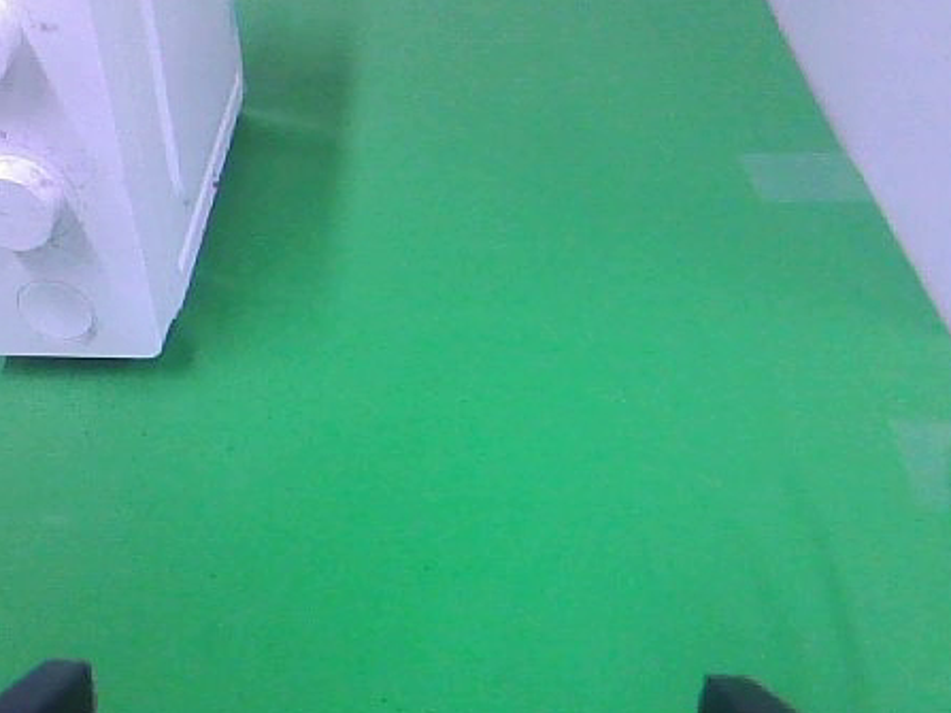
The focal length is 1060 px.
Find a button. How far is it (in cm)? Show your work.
Pixel: (56, 311)
Opposite edges: (20, 311), (92, 311)
Span in the image = 92 - 20 = 72 px
Real span ≈ 3.4 cm
Distance from the camera = focal length × real span / span in the image = 1060 × 3.4 / 72 = 50.1 cm
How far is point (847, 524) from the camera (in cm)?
46.7
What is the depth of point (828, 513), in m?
0.472
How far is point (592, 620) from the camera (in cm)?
43.2
